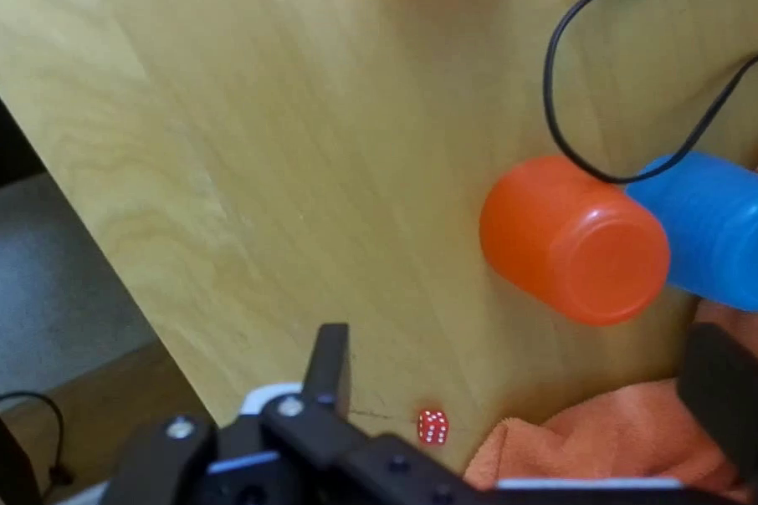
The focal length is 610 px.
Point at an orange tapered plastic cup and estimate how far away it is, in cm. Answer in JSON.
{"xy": [576, 242], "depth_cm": 26.5}
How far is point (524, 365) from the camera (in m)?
0.378
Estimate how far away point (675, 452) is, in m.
0.386
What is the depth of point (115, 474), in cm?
9.6
